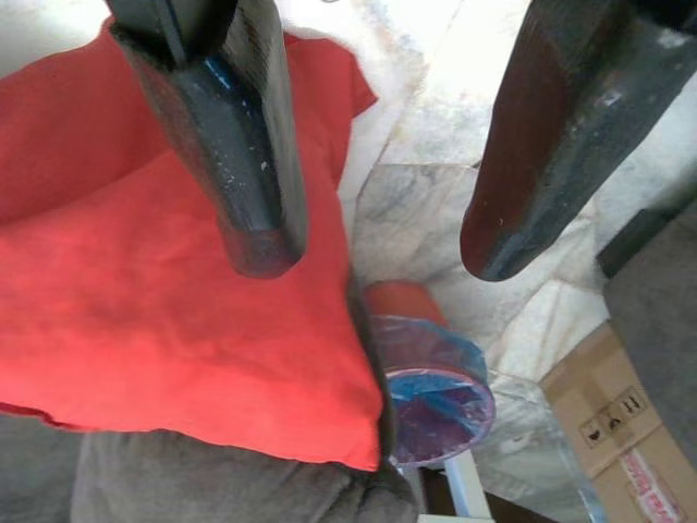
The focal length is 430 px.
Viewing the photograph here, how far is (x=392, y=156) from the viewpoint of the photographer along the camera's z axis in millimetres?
701

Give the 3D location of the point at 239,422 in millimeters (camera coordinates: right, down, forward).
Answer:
(-64, 89, 244)

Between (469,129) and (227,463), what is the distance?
0.591 m

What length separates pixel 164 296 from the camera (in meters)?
0.240

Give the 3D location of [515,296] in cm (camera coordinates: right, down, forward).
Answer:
(34.1, 6.3, 89.0)

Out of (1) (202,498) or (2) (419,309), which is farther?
(2) (419,309)

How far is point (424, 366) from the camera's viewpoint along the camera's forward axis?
622 millimetres

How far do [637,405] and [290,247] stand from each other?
974 millimetres

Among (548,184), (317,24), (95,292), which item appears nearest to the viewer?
(548,184)

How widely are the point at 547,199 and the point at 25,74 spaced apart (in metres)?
0.405

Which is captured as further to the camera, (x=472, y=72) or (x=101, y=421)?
(x=472, y=72)

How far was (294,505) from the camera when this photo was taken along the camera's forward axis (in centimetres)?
28.5

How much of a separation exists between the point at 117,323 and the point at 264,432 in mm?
102

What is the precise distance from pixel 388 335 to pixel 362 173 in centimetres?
26.9

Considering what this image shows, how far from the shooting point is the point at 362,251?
31.85 inches

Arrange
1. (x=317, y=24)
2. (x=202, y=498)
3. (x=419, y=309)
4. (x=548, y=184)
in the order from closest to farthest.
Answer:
(x=548, y=184) → (x=202, y=498) → (x=317, y=24) → (x=419, y=309)

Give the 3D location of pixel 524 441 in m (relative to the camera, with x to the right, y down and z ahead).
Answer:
(0.498, 0.505, 1.230)

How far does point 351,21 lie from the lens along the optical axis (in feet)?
1.904

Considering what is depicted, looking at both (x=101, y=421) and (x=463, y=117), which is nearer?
(x=101, y=421)

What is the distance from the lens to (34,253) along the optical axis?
0.739ft

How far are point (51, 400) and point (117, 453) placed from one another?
9.7 centimetres

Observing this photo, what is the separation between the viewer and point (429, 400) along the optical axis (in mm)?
778

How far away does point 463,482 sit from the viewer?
2.971 feet
